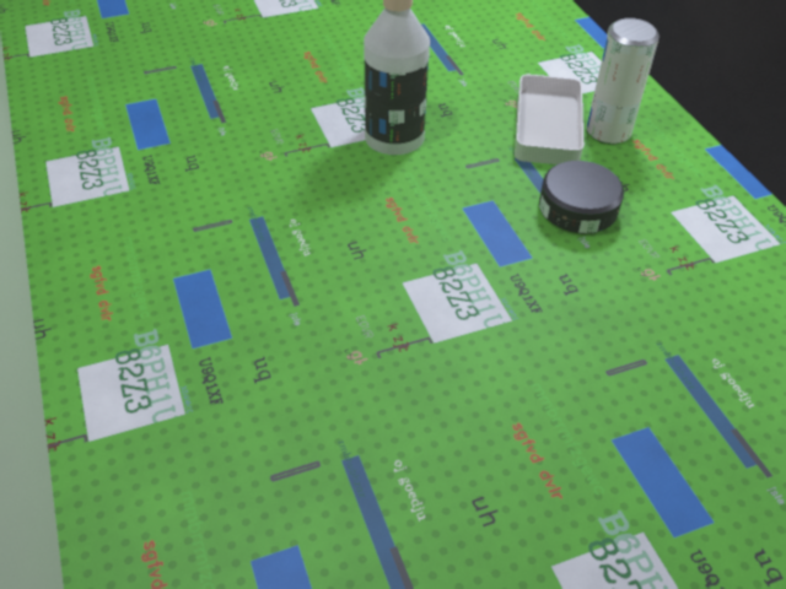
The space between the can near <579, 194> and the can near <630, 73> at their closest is 0.079 m.
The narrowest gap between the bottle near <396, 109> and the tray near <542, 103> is 0.106 m.
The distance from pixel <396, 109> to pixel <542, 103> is 0.216 m.
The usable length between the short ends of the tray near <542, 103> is 0.140 m.
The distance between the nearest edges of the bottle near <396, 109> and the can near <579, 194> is 0.155 m.
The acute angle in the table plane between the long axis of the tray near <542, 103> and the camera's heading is 7°.
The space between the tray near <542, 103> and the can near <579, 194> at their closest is 0.031 m.
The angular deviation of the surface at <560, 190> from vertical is 89°.
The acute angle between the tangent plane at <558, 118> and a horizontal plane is 0°.
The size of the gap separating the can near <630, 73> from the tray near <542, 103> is 0.008 m.
